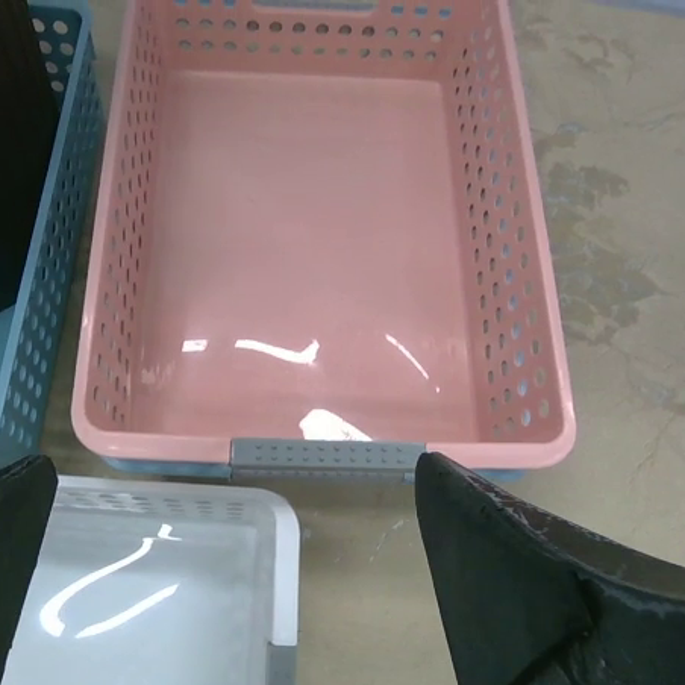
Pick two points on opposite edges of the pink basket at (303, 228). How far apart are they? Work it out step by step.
Physical size ≈ 21.6 cm
Opposite edges: (93, 236), (547, 236)
Size in the image = 547 - 93 = 454 px
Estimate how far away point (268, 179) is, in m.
0.419
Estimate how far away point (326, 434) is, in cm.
36.0
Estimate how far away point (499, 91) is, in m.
0.328
